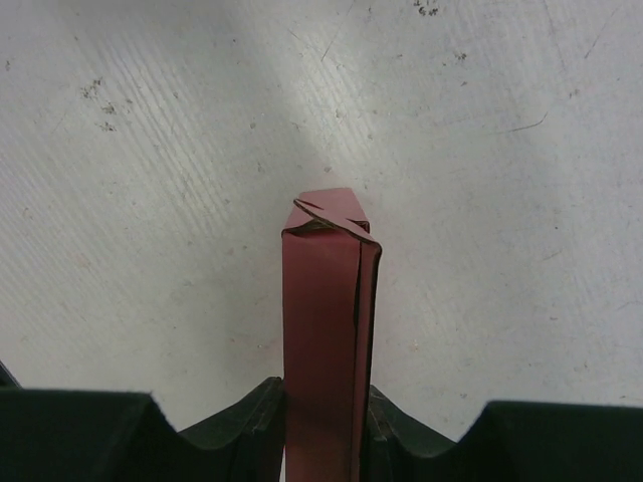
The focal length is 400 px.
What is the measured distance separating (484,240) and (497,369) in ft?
0.25

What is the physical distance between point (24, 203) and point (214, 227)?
87 millimetres

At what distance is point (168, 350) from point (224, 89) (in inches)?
5.18

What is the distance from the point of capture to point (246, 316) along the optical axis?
200 millimetres

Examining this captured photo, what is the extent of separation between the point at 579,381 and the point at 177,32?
27.4cm

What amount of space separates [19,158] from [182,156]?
0.07 meters

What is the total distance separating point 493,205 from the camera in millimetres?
194

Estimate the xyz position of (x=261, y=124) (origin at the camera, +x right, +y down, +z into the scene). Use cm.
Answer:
(-2.6, -5.2, 17.8)

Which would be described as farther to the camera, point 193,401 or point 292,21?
point 193,401

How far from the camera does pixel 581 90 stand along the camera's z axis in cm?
18.4

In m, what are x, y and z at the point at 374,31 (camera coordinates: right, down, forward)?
(0.024, -0.091, 0.172)

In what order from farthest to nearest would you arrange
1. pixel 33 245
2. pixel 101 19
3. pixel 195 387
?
pixel 195 387 → pixel 33 245 → pixel 101 19

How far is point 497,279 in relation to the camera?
204mm

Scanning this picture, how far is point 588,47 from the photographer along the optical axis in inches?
7.05

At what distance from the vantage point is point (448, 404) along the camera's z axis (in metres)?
0.22

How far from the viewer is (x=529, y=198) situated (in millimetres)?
195

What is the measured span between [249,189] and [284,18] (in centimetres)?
7.5

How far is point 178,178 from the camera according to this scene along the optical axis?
0.18 m

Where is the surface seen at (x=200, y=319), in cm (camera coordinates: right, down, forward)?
(-6.0, 4.0, 19.9)

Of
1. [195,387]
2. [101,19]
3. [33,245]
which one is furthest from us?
[195,387]

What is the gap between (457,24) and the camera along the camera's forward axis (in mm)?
173

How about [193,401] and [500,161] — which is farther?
[193,401]

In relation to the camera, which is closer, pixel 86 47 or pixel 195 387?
pixel 86 47
